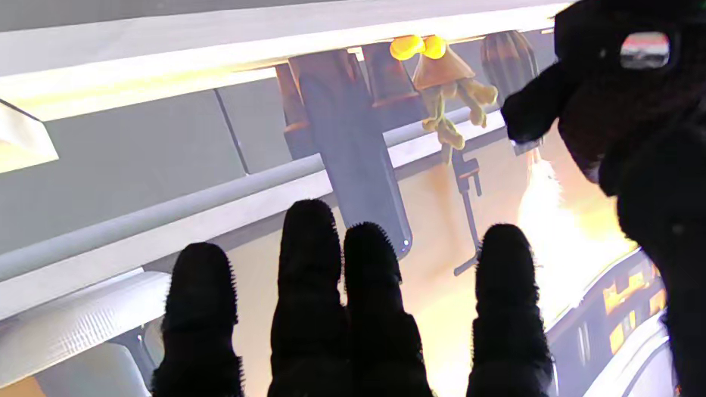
Depth to the spot at pixel <236, 48>, please. In m, please. Leave out the unit.
0.421

What's the camera's distance to the spot at pixel <203, 203> in m? Leave out the unit.
0.398

Measured from the camera, is the spot at pixel <270, 75> farther than the spot at pixel <20, 22>? Reply YES or NO.
YES.

Estimate the camera's range to the spot at pixel <179, 82>. In m, please. Leave out the unit.
0.395

I need to know which of the spot at pixel <488, 378> and the spot at pixel <158, 228> is farther from the camera.
spot at pixel <158, 228>

